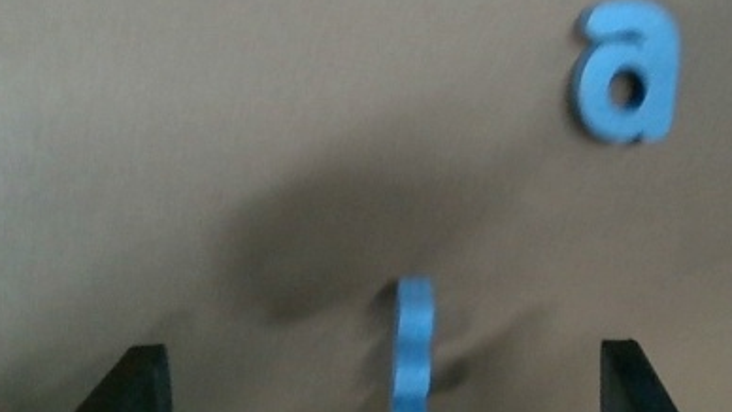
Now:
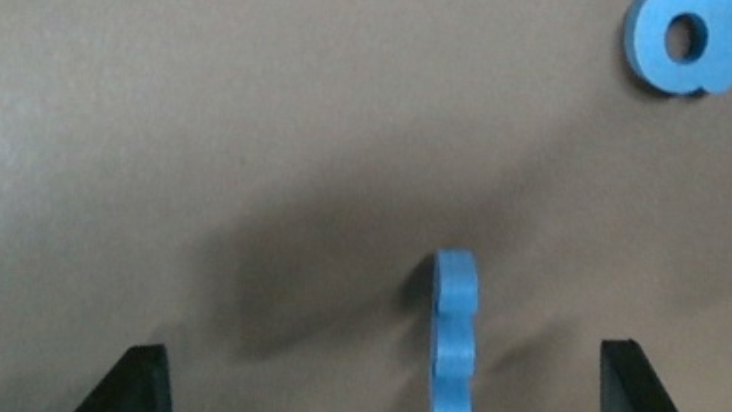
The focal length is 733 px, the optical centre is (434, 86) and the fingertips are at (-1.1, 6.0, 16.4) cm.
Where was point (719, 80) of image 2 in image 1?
[657, 127]
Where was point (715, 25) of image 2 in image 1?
[655, 77]
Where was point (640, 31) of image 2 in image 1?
[586, 83]
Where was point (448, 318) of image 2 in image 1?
[406, 343]
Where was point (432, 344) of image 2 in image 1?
[392, 366]
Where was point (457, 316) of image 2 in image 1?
[414, 342]
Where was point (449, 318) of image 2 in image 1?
[407, 343]
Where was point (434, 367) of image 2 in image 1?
[393, 387]
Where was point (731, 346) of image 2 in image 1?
[667, 361]
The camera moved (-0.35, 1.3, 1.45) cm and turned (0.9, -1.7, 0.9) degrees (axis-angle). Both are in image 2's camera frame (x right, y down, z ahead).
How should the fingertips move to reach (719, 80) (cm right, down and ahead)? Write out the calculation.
Match in image 1: (657, 127)
Lens distortion: small
Without the rotation = (657, 127) rotated by (-0.9, 1.7, -0.9) degrees = (682, 135)
Shift in y = 135 − 80 = 55 px
Pixels from centre = 135 − 86 = 49 px
Depth = (focal length × move down − pixels from centre × move ahead) / shift = (733 × 1.3 − 49 × 1.45) / 55 = (952.9 − 71.05) / 55 = 881.85 / 55 = 16.0 cm
Right of the camera = (x − centre x) × depth / focal length = (719 − 434) × 16.0 / 733 = 6.2 cm
Down from the camera = (y − centre y) × depth / focal length = (80 − 86) × 16.0 / 733 = -0.1 cm
Offset = (right, down, depth) − fingertips = (6.2, -0.1, 16.0) − (-1.1, 6.0, 16.4) = (7.3, -6.1, -0.4) cm
Between the fingers? no
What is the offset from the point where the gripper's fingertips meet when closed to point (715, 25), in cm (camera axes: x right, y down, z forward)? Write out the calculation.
Match in image 1: (655, 77)
Lens distortion: small
Without the rotation = (655, 77) rotated by (-0.9, 1.7, -0.9) degrees = (679, 85)
Shift in y = 85 − 25 = 60 px
Pixels from centre = 85 − 86 = -1 px
Depth = (focal length × move down − pixels from centre × move ahead) / shift = (733 × 1.3 − (-1) × 1.45) / 60 = (952.9 − (-1.45)) / 60 = 954.35 / 60 = 15.9 cm
Right of the camera = (x − centre x) × depth / focal length = (715 − 434) × 15.9 / 733 = 6.1 cm
Down from the camera = (y − centre y) × depth / focal length = (25 − 86) × 15.9 / 733 = -1.3 cm
Offset = (right, down, depth) − fingertips = (6.1, -1.3, 15.9) − (-1.1, 6.0, 16.4) = (7.2, -7.3, -0.5) cm
Between the fingers? no
